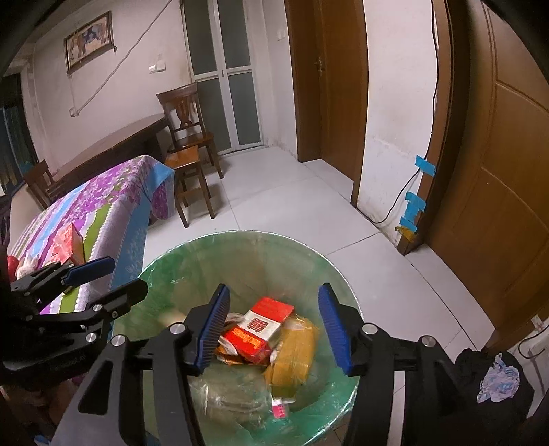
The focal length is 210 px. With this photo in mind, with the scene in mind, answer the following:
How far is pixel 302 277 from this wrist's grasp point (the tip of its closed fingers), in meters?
0.11

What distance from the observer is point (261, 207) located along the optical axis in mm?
1519

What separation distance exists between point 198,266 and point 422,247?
1309mm

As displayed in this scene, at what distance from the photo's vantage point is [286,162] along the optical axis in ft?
6.67

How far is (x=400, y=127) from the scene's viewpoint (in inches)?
30.89

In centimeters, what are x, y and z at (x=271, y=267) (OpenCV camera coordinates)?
(-0.3, 4.1, 25.9)

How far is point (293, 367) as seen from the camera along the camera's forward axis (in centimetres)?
18.4

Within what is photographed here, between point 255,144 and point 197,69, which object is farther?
point 255,144

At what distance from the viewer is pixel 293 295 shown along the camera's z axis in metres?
0.26

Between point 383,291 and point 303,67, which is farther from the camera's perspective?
point 303,67

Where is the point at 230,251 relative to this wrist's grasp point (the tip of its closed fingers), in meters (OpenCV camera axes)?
(-0.055, -0.015, 0.127)

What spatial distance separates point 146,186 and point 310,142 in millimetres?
1728

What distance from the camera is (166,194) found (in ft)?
2.32

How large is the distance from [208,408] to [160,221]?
1.62 metres

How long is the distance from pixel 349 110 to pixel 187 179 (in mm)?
1582

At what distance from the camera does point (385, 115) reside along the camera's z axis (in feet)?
2.76

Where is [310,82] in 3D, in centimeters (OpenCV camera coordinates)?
(31.6, -132.6, 147.1)

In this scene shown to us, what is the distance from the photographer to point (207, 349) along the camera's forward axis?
7.3 cm

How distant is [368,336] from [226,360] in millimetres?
230

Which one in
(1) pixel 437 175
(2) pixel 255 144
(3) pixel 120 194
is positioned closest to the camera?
(3) pixel 120 194

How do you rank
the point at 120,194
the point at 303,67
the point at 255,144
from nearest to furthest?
the point at 120,194 → the point at 303,67 → the point at 255,144

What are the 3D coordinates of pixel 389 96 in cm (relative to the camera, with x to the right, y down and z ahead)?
(56.4, -67.2, 75.5)

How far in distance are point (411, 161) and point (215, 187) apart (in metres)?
1.53

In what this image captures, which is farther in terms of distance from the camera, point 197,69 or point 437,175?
point 197,69

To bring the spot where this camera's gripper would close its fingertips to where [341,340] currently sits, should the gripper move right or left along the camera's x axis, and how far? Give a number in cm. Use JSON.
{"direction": "right", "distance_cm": 2.6}

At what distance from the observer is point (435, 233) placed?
0.98m

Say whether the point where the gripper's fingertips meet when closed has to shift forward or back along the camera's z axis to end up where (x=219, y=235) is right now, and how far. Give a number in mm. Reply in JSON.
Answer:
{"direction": "forward", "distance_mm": 116}
